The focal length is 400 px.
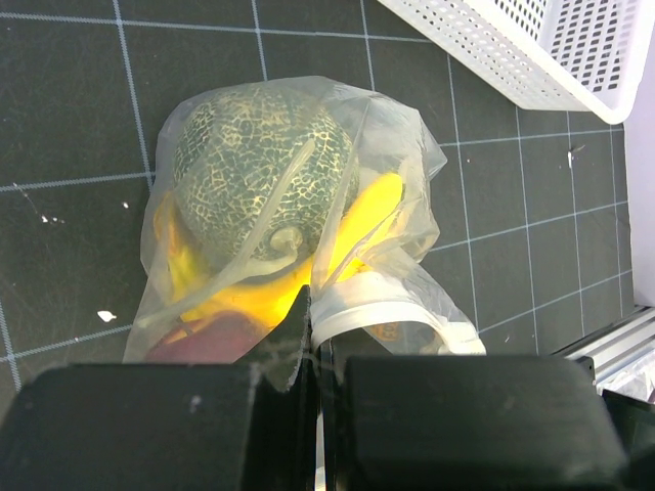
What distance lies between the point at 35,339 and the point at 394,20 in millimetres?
407

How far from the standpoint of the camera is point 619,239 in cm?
60.4

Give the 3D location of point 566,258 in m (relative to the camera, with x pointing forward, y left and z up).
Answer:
(0.541, -0.323, -0.014)

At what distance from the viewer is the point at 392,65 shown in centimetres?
39.4

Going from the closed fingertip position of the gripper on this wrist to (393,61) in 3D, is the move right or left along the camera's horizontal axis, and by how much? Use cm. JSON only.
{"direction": "right", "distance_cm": 6.8}

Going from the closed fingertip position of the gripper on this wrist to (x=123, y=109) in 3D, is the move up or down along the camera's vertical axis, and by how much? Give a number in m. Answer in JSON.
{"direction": "up", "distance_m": 0.117}

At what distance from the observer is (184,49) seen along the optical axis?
0.303m

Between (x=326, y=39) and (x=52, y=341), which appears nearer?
(x=52, y=341)

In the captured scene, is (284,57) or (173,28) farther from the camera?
(284,57)

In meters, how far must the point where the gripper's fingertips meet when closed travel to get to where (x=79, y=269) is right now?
0.211

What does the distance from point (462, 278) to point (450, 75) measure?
222 millimetres

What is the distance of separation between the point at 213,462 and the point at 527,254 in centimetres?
53.8

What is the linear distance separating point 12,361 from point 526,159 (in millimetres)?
541

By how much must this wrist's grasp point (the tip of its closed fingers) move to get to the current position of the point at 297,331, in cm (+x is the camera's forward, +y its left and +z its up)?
(-5.1, 0.4, -0.2)

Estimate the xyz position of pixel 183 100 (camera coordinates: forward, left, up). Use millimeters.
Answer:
(303, 110, 112)

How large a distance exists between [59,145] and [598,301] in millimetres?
674

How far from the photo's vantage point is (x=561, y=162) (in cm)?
52.8

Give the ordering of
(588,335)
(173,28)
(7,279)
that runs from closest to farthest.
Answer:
(7,279) → (173,28) → (588,335)

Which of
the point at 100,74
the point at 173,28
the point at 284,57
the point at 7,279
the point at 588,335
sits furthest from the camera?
the point at 588,335

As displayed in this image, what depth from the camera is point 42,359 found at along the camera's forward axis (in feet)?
0.875

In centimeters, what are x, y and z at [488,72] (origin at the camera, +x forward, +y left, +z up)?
(42.0, -16.9, 18.5)

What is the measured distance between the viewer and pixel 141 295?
29.4 cm

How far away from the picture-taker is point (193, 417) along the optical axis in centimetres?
3.1

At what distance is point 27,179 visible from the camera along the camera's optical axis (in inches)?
10.22

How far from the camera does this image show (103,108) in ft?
0.915

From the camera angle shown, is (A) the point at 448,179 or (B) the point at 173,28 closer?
(B) the point at 173,28

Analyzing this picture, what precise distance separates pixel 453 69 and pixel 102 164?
35.7 centimetres
